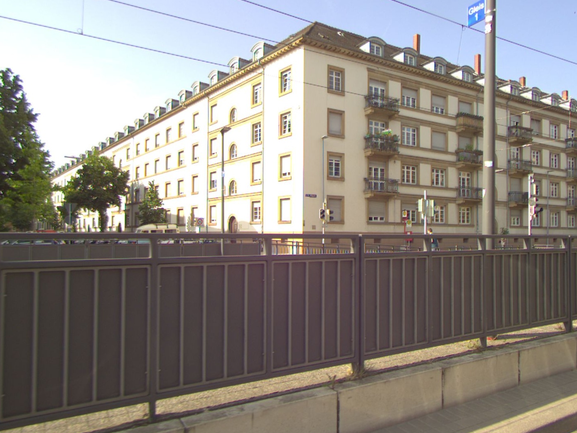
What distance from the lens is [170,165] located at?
47384 mm

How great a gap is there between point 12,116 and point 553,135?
177ft

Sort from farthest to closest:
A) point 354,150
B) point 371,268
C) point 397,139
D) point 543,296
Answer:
point 397,139 > point 354,150 > point 543,296 > point 371,268

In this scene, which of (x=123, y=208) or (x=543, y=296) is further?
(x=123, y=208)

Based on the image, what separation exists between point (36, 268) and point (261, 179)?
2289 centimetres

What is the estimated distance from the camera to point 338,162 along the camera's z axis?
31645 millimetres

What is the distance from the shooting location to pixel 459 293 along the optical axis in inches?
137

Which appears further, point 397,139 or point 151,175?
point 151,175

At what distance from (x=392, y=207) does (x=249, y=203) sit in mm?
11919

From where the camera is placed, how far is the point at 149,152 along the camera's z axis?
52870 millimetres

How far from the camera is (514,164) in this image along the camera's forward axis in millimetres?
41462

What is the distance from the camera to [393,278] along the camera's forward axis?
122 inches

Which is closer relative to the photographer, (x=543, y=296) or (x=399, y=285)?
(x=399, y=285)

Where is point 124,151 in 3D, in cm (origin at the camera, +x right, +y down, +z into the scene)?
(-2451, -929, 6075)

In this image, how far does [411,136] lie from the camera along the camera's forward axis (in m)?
36.9

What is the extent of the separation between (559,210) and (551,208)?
1.29 metres

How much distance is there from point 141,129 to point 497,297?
57163 millimetres

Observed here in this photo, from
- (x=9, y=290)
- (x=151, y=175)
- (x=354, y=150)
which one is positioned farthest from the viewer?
(x=151, y=175)

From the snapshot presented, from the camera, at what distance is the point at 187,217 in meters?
43.5

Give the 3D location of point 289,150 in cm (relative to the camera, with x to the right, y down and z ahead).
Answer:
(7, -474, 3062)

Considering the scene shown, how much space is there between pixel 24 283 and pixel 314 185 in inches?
895

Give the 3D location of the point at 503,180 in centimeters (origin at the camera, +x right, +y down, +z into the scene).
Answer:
(2175, -346, 4194)

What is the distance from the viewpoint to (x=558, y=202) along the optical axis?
4709 centimetres
